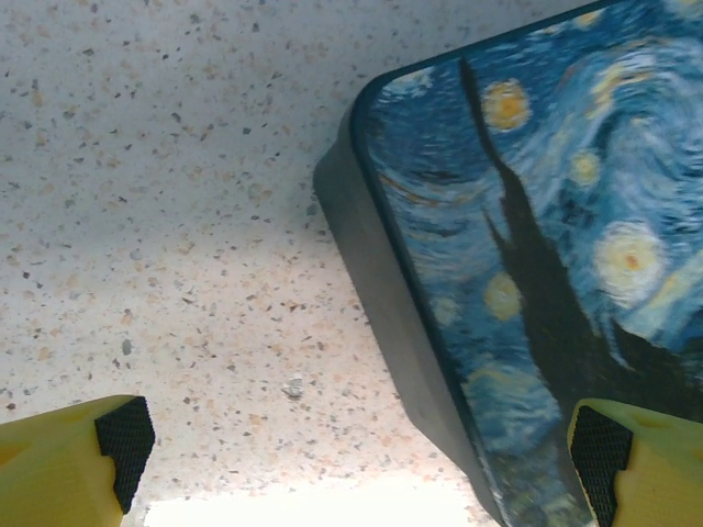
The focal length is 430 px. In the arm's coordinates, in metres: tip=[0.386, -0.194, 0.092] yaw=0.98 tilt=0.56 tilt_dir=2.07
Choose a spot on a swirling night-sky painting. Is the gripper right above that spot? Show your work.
Swirling night-sky painting: at (591, 96)
Spot straight below the gripper: (302, 352)
Gap right in the image ≈ 0.064 m
Gap up in the image ≈ 0.079 m
Image right, in the arm's axes = (cos(yaw), sin(yaw)) = (cos(0.98), sin(0.98)) = (0.557, 0.830)
Image up, in the arm's axes = (-sin(yaw), cos(yaw)) = (-0.830, 0.557)
Move = gap right * image right + gap up * image up = 0.064 * (0.557, 0.830) + 0.079 * (-0.830, 0.557) = (-0.030, 0.097) m
New position = tip + move = (0.386, -0.194) + (-0.030, 0.097) = (0.356, -0.097) m
Distance to move = sqrt((-0.030)^2 + 0.097^2) = 0.102 m
Lined up (within 0.02 m)? 0.102 >= 0.02, so no
